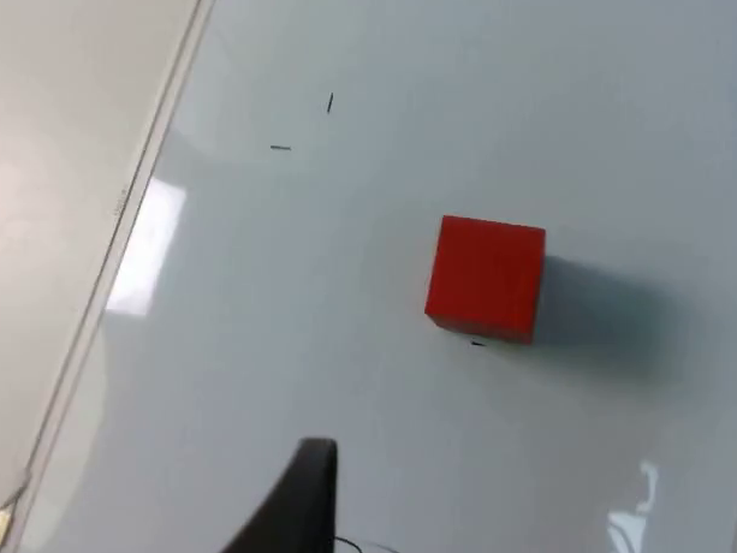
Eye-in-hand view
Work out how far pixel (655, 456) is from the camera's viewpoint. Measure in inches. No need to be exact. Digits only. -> 14
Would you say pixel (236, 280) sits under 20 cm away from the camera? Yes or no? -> No.
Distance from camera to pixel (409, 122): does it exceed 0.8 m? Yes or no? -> No.
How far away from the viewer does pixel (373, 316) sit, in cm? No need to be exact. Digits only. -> 40
